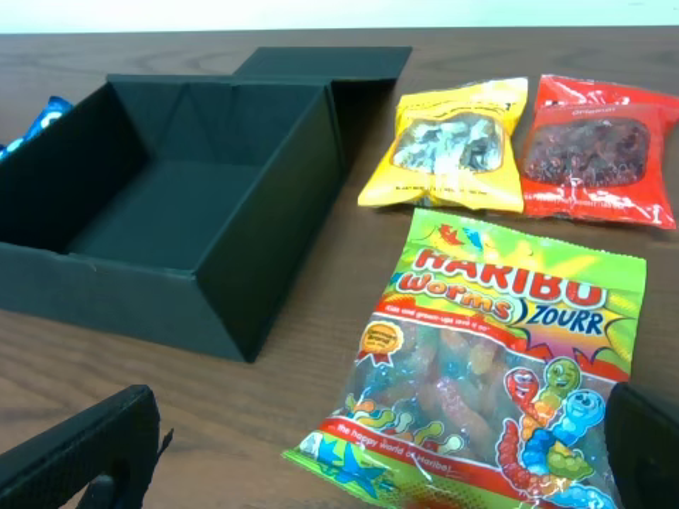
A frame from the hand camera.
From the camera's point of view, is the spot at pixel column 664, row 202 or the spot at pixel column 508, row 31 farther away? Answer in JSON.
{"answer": "spot at pixel column 508, row 31"}

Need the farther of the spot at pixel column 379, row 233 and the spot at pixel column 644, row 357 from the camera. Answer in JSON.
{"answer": "spot at pixel column 379, row 233"}

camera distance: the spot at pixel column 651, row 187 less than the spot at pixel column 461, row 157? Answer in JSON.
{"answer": true}

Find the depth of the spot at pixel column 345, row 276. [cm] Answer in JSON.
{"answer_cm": 30.2}

